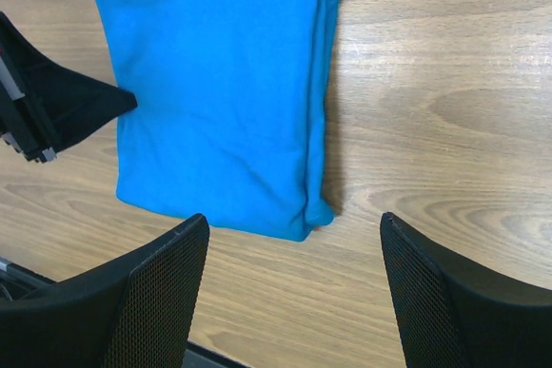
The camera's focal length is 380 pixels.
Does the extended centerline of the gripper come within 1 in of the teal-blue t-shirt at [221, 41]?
no
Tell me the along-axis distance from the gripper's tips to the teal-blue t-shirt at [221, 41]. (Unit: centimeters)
17.7
